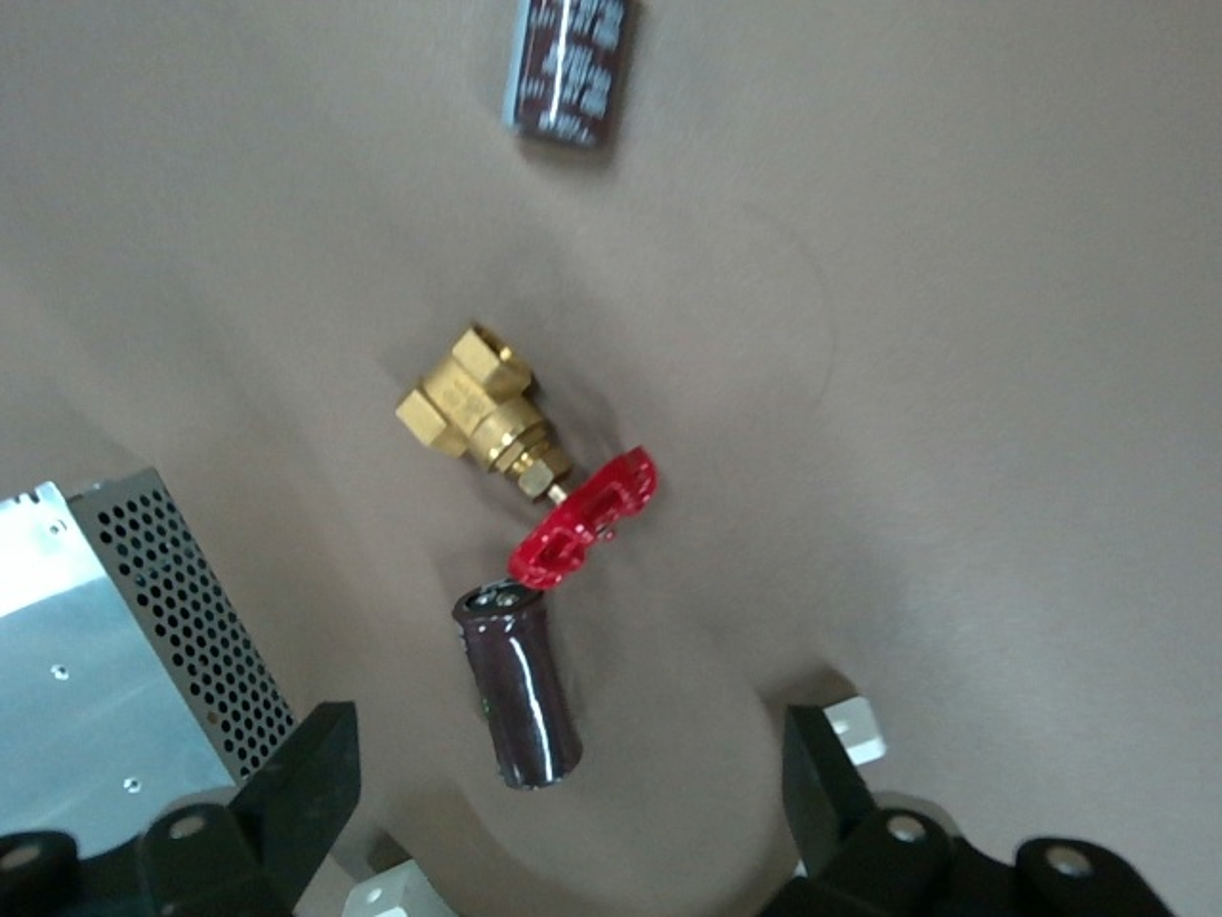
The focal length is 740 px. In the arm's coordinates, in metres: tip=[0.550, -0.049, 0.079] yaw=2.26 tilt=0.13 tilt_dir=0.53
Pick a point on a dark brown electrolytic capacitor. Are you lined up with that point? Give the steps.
Dark brown electrolytic capacitor: at (503, 616)
Spot straight below the gripper: (591, 597)
Offset right in the image ≈ -0.025 m
Offset up in the image ≈ 0.005 m (as if seen from straight overhead; perspective puts the point's pixel below the landing spot)
Image right, in the arm's axes = (cos(yaw), sin(yaw)) = (cos(2.26), sin(2.26)) = (-0.636, 0.772)
Image up, in the arm's axes = (-sin(yaw), cos(yaw)) = (-0.772, -0.636)
Move = offset right × image right + offset up × image up = -0.025 × (-0.636, 0.772) + 0.005 × (-0.772, -0.636) = (0.012, -0.022) m
New position = tip + move = (0.550, -0.049) + (0.012, -0.022) = (0.562, -0.071) m
Distance to move = √(0.012² + (-0.022)²) = 0.025 m
Lined up (within 0.02 m)? 0.025 ≥ 0.02, so no
